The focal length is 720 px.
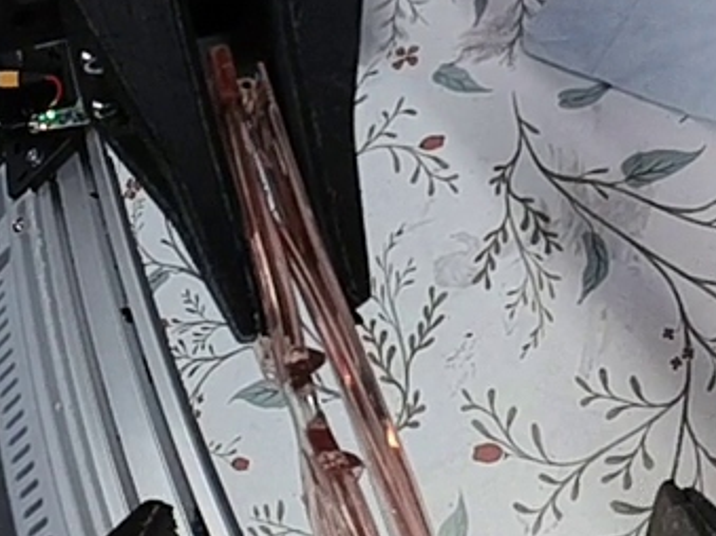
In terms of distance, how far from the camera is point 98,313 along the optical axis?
0.366 meters

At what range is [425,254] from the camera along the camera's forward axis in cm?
28.2

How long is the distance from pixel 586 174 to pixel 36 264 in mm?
318

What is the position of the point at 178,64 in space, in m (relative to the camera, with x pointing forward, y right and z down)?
(0.119, -0.032, -0.035)

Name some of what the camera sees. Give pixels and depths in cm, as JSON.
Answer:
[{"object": "light blue cloth", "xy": [702, 5], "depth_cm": 25.8}]

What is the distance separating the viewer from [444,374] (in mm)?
258

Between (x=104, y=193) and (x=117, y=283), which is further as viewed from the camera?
(x=104, y=193)

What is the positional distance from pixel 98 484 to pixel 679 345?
259 millimetres

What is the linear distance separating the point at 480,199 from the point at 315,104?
0.161 metres

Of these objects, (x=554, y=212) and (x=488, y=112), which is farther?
(x=488, y=112)

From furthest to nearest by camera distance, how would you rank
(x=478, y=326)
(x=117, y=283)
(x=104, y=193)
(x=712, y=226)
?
(x=104, y=193) > (x=117, y=283) > (x=478, y=326) > (x=712, y=226)

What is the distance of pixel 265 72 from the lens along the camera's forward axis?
0.427 ft

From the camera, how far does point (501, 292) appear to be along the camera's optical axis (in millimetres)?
259

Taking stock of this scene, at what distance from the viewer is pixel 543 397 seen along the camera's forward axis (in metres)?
0.236

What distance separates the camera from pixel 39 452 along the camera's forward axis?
0.346 meters

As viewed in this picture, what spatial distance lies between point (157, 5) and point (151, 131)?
0.022 m

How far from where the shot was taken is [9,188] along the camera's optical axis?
45.3 cm

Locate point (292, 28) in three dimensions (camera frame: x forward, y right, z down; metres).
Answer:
(0.125, -0.012, -0.043)
